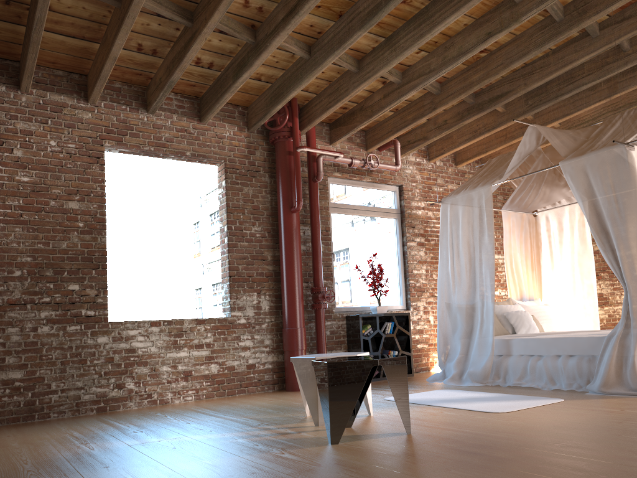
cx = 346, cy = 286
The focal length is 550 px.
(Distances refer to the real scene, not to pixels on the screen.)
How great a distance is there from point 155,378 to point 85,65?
3.17 meters

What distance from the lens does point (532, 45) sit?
535 cm

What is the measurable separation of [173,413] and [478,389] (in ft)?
9.65

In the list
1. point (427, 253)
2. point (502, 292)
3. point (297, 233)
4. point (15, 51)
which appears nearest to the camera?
point (15, 51)

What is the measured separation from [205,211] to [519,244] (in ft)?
102

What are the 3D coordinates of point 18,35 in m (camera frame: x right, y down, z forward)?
(-2.87, -2.19, 4.80)

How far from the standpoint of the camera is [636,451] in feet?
8.79

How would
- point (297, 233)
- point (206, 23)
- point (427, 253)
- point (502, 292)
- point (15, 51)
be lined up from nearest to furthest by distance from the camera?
point (206, 23) → point (15, 51) → point (297, 233) → point (427, 253) → point (502, 292)

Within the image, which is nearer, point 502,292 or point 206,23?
point 206,23

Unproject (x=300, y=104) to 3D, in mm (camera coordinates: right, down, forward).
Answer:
(-550, -2184, 6578)

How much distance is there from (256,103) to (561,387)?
4490 millimetres

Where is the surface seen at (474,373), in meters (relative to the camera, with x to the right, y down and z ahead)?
(1.35, 0.91, 5.74)

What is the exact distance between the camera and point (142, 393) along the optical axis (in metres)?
5.57

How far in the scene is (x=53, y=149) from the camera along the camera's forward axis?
5.31 meters

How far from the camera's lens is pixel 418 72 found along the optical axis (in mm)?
5809

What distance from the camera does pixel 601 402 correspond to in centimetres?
423

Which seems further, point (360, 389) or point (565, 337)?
point (565, 337)

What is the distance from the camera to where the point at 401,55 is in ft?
17.0

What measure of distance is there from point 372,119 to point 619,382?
12.9 feet

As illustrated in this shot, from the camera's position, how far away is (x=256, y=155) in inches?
259

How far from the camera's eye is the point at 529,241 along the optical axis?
7382 millimetres

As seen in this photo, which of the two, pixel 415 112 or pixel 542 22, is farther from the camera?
pixel 415 112

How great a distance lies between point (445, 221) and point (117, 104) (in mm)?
3757
